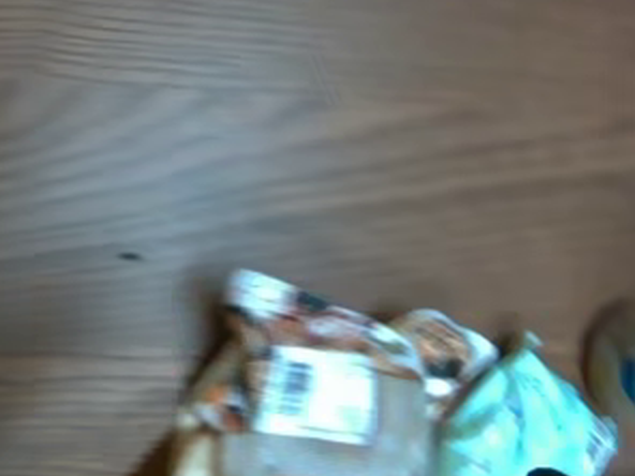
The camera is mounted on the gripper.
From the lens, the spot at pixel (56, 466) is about 0.300 m away.
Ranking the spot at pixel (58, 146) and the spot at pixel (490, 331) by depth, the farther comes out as the spot at pixel (490, 331).
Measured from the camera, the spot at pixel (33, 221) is 0.293 m away.
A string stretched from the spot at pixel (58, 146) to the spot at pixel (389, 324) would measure 0.173 m.
